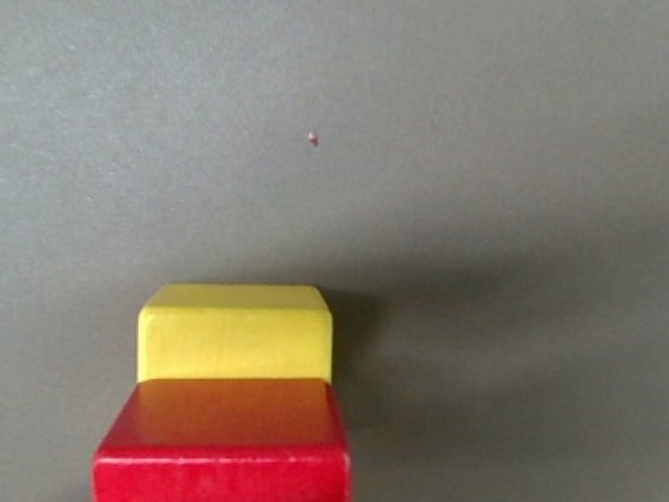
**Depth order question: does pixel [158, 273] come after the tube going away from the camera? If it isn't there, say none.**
none

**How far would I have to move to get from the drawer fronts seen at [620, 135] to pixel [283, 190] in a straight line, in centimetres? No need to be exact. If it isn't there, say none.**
none

**Not the pixel distance, the real one: how far is pixel [522, 8] from the yellow cube seen at [234, 336], in centimetres? No need to be exact. If it isn't there, say none.**
13 cm

